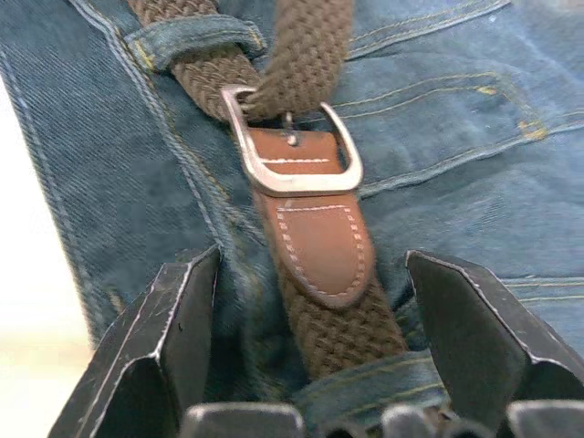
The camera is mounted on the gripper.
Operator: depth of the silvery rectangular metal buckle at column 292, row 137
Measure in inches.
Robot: 4.3
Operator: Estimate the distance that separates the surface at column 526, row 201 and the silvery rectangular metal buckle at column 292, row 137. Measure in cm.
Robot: 10.6
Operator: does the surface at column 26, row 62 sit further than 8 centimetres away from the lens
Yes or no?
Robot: yes
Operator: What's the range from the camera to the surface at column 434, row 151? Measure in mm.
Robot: 141
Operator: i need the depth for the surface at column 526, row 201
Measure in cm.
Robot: 14.9
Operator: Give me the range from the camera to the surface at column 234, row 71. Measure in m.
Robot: 0.120
